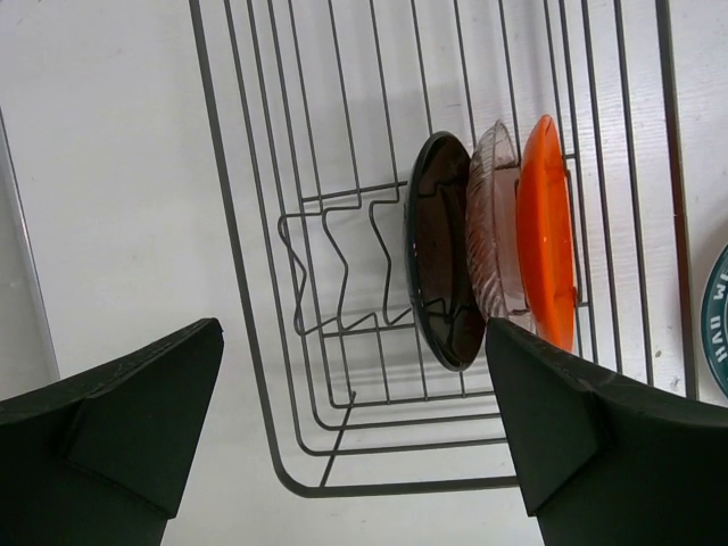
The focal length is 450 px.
If I wanted my jaws lined up with the dish rack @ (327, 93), how far would I slide sideways?
2.6 centimeters left
Measure the sideways offset of the orange plate @ (542, 199) from the jaws.
9.2 centimeters right
How far is the black plate @ (451, 323) from where the fingertips are?
about 12.4 centimeters
How far forward is the dish rack, measured from the fingertips along where the gripper points?
about 25.8 centimeters
how far do I still have to push forward to be even with the orange plate @ (542, 199)
about 8.5 centimeters
